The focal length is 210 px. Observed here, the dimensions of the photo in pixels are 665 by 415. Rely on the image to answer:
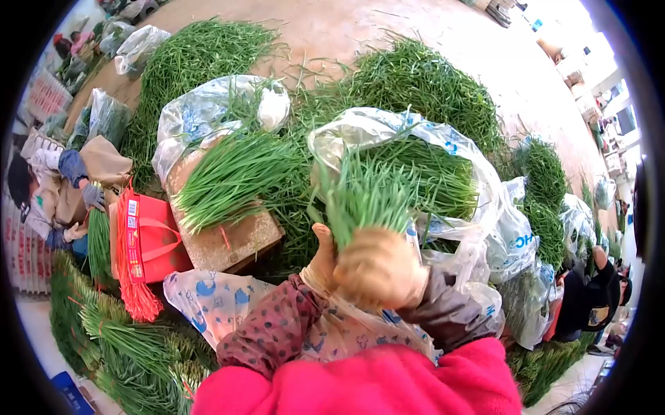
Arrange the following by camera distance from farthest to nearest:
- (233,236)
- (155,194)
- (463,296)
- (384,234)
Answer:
(155,194) > (233,236) > (463,296) > (384,234)

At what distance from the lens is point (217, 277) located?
0.490 m

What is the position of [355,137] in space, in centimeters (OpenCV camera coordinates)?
(8.5, -21.2, 59.1)

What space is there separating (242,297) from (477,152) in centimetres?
79.6

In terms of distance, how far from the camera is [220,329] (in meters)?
0.384

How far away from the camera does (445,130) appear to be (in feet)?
1.845

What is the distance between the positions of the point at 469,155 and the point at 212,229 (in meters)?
0.884

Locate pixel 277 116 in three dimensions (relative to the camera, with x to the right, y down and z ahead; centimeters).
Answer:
(-19.0, -36.3, 75.5)

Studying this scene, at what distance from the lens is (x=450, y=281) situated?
1.018ft

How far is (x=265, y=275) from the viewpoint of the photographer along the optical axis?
823 mm

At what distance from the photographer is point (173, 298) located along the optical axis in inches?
16.75

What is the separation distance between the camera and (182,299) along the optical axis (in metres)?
0.415

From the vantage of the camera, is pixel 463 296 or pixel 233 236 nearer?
pixel 463 296

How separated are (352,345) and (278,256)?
0.489m

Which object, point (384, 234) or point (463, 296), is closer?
point (384, 234)

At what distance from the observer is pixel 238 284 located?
48.9cm

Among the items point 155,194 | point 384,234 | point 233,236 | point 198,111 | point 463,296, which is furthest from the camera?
point 155,194

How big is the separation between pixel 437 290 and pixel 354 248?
148 millimetres

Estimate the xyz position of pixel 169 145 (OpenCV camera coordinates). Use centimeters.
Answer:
(-58.7, -24.2, 60.5)

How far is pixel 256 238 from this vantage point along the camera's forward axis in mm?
616

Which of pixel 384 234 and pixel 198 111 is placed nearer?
pixel 384 234

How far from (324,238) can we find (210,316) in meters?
0.343

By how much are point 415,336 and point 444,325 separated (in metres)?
0.139
